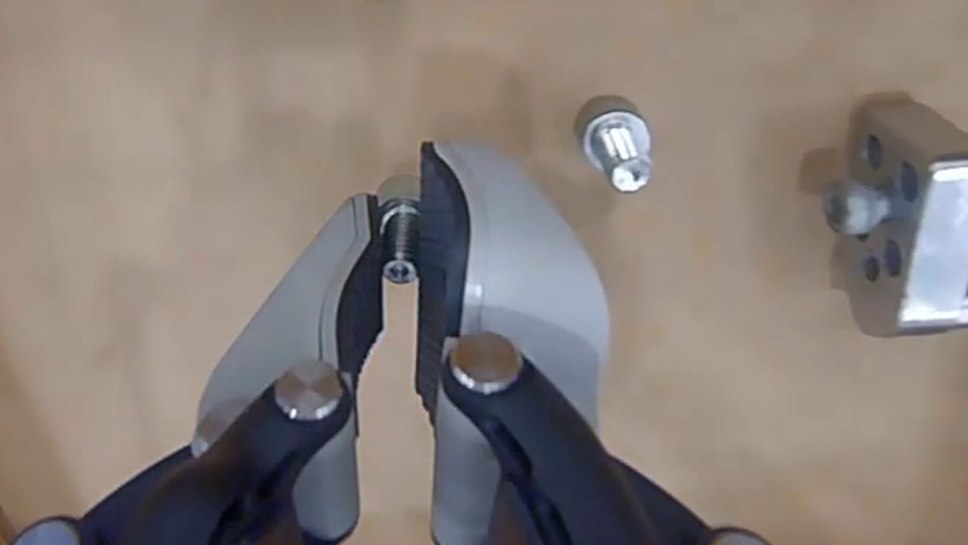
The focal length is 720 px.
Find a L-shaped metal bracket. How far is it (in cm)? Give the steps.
Pixel: (924, 236)
Edges: (900, 98), (961, 329)
Apparent size = sqrt((961 - 900)**2 + (329 - 98)**2) = 239 px
Real size ~ 4.1 cm
Depth = focal length * real size / apparent size = 720 * 4.1 / 239 = 12.4 cm
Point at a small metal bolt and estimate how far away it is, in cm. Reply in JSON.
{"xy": [401, 241], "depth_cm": 12.3}
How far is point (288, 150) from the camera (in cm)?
14.3
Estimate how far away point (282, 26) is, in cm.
13.2
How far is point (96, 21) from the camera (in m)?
0.134
